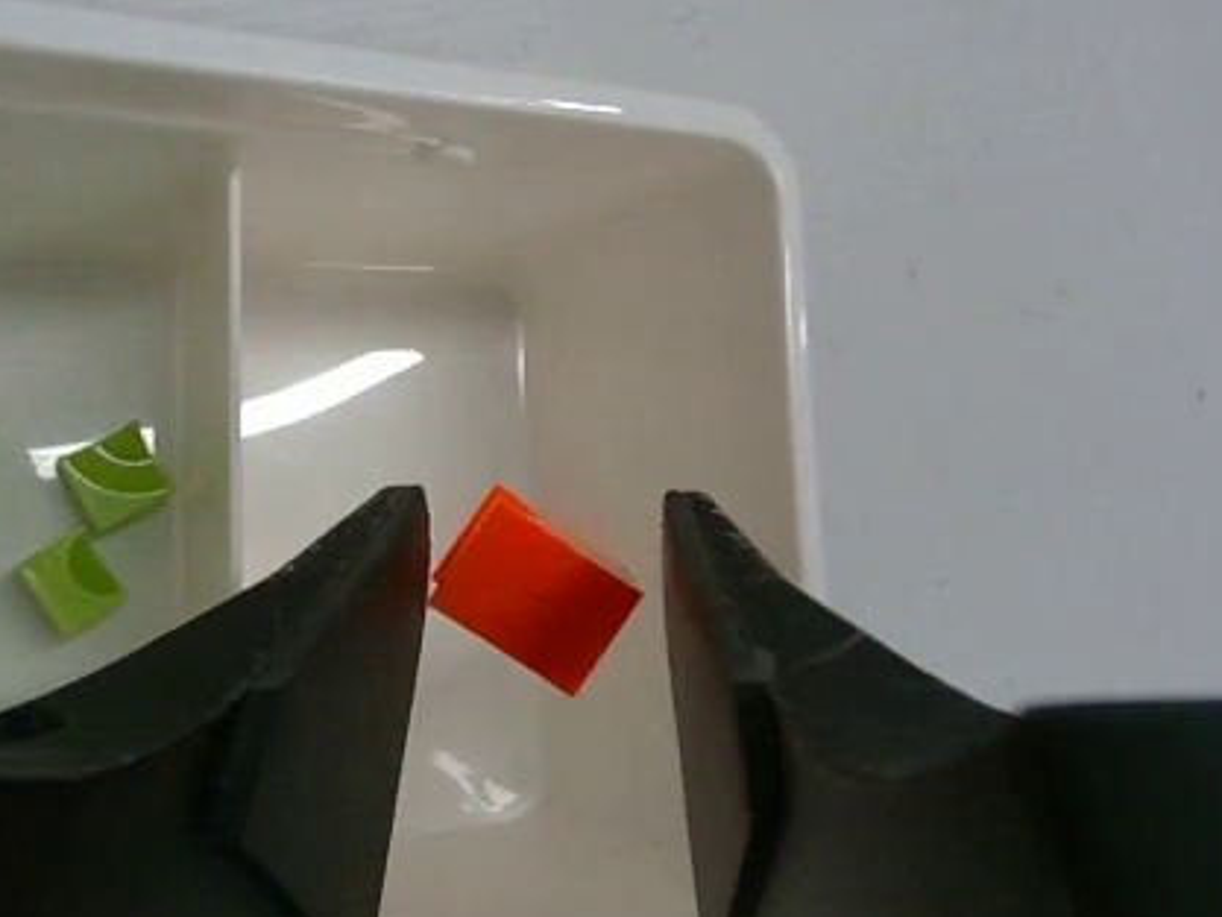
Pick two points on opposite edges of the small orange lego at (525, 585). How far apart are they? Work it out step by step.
Actual span ≈ 2.2 cm
Edges: (458, 541), (612, 643)
Span in pixels = sqrt((612 - 458)^2 + (643 - 541)^2) = 185 px
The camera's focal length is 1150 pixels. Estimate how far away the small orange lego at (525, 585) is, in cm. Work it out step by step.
Depth = focal length * actual span / span in pixels = 1150 * 2.2 / 185 = 13.7 cm
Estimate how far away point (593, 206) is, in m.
0.22
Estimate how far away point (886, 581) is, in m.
0.31
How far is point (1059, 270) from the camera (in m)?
0.36
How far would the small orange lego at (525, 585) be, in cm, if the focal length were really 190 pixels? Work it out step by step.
Depth = focal length * actual span / span in pixels = 190 * 2.2 / 185 = 2.3 cm
